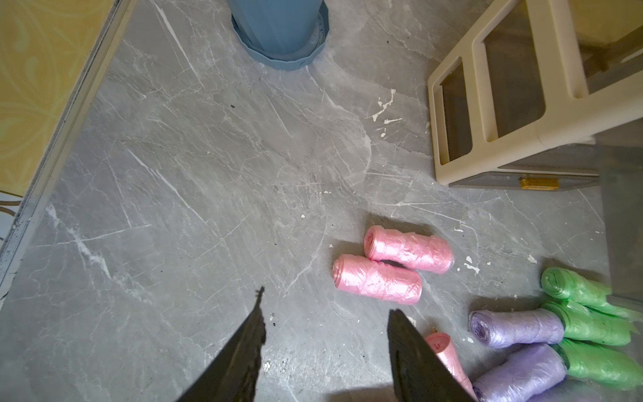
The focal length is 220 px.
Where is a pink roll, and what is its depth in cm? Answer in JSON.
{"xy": [365, 277], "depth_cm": 25.0}
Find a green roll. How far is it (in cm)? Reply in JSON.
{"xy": [590, 355], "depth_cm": 27.9}
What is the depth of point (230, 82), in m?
0.299
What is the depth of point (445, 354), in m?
0.250
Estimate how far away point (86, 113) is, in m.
0.267
